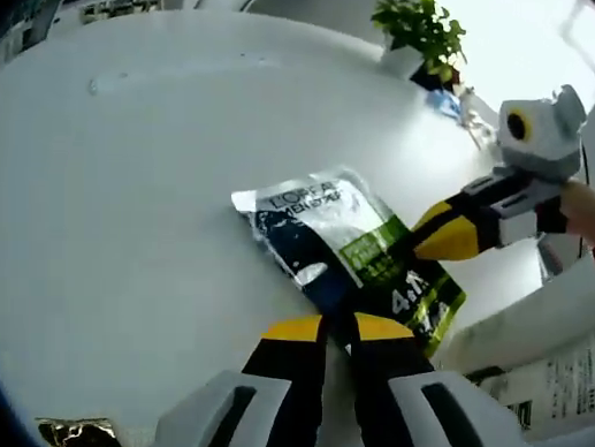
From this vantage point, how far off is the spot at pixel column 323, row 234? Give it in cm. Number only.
15.6
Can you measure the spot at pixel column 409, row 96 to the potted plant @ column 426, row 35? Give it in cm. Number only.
28.4
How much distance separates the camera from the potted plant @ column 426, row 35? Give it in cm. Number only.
52.4
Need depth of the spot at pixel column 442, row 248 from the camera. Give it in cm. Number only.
14.7
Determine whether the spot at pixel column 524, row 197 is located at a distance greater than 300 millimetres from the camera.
no
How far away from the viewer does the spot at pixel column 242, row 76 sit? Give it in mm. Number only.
267
